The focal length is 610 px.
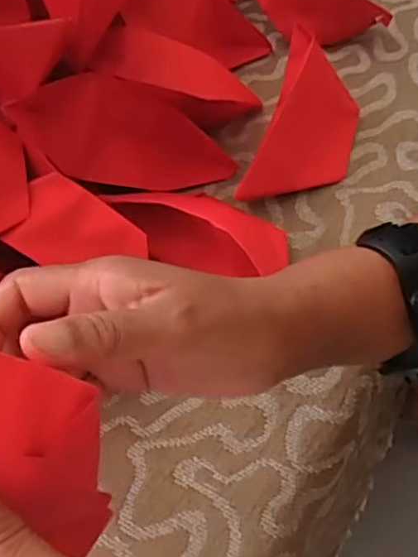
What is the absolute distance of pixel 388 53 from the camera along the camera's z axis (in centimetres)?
54.4

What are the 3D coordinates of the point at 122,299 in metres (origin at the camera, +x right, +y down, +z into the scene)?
(-0.037, 0.009, 0.260)

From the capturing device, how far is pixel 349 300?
0.280 m

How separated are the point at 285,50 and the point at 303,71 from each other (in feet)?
0.350

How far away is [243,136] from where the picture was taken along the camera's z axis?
49.9cm

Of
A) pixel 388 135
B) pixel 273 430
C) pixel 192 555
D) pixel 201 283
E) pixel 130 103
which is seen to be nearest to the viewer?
pixel 201 283

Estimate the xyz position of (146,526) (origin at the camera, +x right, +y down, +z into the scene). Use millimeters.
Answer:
(-36, 145, 353)

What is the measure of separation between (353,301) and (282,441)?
5.39 inches

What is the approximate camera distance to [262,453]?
1.230 feet

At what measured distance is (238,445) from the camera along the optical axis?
1.233 ft

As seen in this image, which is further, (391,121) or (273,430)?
(391,121)

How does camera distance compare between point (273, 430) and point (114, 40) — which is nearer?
point (273, 430)

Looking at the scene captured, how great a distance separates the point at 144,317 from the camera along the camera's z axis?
240 millimetres

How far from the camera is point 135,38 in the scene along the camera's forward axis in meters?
0.469

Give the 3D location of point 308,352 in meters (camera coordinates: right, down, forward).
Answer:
(0.046, 0.034, 0.281)

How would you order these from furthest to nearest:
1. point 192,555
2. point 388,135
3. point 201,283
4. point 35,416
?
point 388,135, point 192,555, point 201,283, point 35,416

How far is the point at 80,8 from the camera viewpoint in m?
0.384

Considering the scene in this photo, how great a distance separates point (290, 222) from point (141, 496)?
0.710 ft

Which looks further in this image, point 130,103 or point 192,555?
point 130,103

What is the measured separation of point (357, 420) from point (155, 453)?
133mm

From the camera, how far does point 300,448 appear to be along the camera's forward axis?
1.237ft

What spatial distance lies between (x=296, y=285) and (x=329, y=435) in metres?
0.152

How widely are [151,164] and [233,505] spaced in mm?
260
